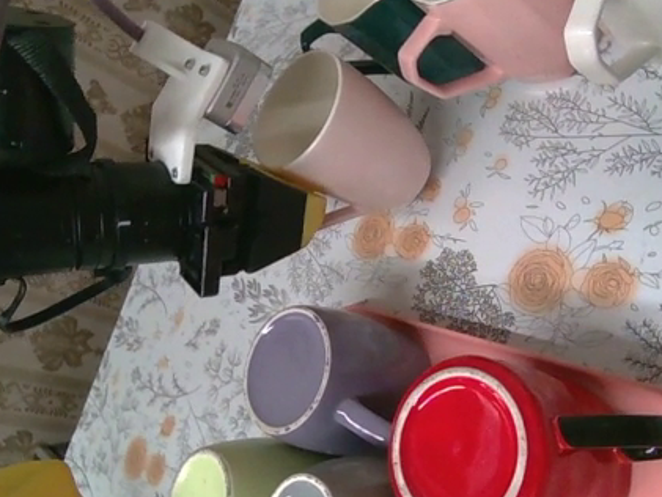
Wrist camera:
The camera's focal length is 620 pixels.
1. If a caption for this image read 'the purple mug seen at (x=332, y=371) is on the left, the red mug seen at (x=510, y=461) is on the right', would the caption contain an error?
no
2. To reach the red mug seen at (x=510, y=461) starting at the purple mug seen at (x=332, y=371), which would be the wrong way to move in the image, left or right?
left
